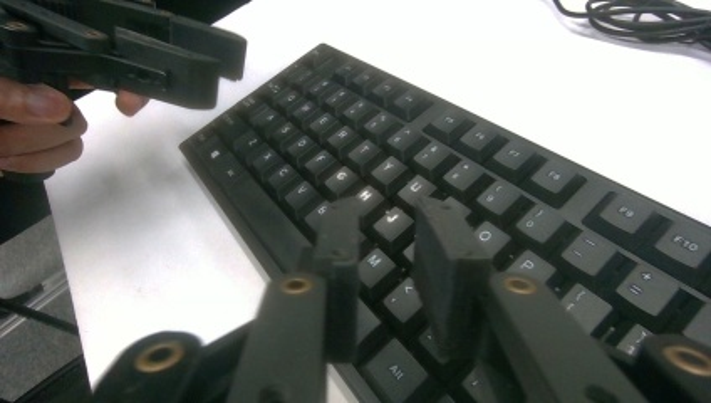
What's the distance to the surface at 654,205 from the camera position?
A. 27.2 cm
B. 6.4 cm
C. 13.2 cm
C
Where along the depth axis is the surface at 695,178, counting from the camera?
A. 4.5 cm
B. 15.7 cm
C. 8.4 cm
B
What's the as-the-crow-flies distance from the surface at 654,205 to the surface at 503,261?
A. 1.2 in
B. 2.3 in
B
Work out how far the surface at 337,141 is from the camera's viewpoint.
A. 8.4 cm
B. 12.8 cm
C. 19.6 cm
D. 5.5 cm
C
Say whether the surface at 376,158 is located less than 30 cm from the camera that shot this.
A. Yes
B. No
A
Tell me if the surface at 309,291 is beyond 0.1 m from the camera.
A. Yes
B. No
B
